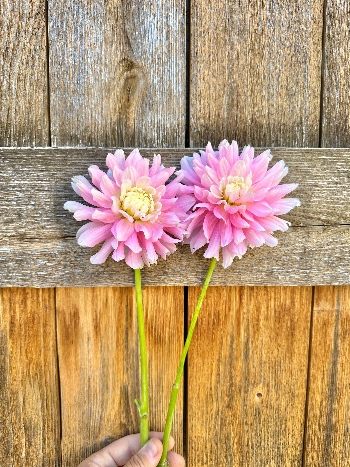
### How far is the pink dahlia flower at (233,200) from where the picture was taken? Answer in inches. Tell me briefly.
Around 12.7 in.

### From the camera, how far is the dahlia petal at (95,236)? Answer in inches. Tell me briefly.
Roughly 13.1 in from the viewpoint.

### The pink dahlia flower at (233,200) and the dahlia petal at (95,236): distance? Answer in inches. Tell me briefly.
About 5.0 in apart.

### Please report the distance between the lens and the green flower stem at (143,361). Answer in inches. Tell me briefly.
Somewhere near 14.2 in.

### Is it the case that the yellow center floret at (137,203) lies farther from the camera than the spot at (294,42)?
nope

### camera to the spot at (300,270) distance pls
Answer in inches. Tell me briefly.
Around 15.5 in.

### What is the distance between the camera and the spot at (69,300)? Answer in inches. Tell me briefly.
Its depth is about 16.2 in.

